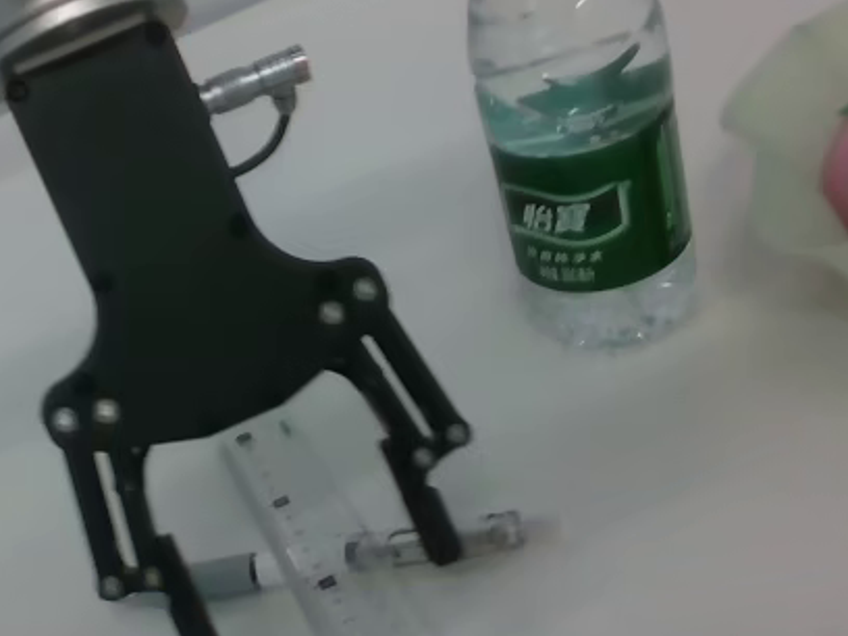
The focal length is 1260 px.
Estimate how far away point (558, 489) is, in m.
0.396
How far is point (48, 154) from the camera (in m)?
0.278
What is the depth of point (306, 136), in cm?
63.8
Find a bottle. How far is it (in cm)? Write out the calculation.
Pixel: (583, 150)
Edges: (483, 130), (675, 106)
Size in pixels = √((675 - 483)² + (130 - 106)²) = 193 px
Actual size ≈ 5.8 cm
Depth = focal length × actual size / size in pixels = 1260 × 5.8 / 193 = 37.9 cm
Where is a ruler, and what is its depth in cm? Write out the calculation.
Pixel: (339, 595)
Edges: (287, 585), (370, 535)
Size in pixels = √((370 - 287)² + (585 - 535)²) = 97 px
Actual size ≈ 3.1 cm
Depth = focal length × actual size / size in pixels = 1260 × 3.1 / 97 = 40.3 cm
